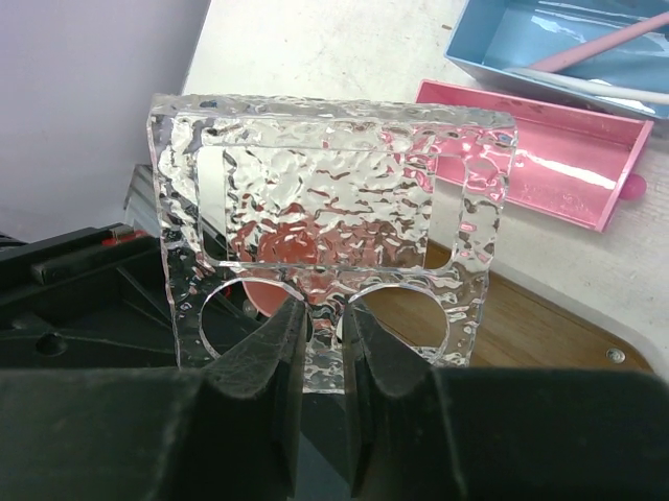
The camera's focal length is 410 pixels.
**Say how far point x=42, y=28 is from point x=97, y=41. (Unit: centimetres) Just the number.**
6.9

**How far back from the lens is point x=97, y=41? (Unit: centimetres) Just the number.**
60.1

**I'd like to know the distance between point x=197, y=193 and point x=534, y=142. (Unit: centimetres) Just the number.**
32.7

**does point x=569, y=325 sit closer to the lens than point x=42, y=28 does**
yes

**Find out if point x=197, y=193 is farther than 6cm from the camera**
yes

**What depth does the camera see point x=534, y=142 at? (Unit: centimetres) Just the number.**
35.4

